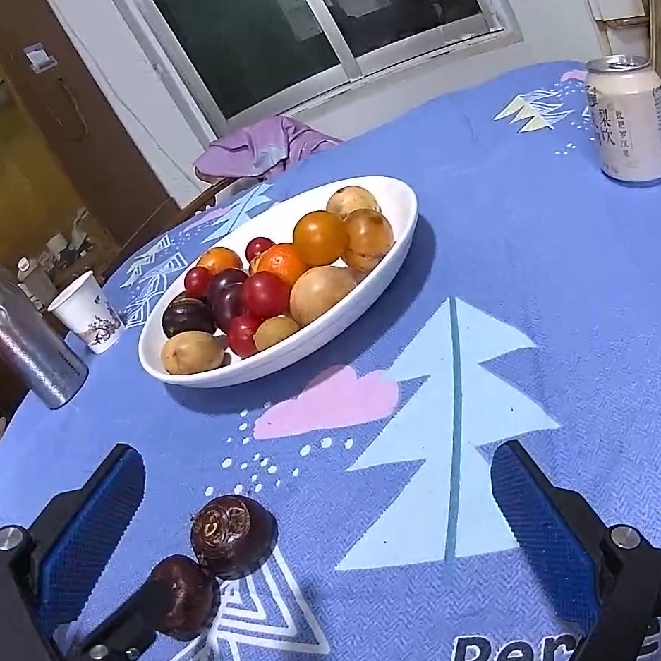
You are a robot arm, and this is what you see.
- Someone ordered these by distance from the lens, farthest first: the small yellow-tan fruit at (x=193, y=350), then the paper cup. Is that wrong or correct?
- wrong
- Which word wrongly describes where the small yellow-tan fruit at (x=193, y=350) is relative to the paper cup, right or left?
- left
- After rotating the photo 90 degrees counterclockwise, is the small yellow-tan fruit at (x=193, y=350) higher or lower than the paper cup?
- higher
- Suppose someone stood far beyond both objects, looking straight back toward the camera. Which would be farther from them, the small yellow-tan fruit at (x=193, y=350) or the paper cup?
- the small yellow-tan fruit
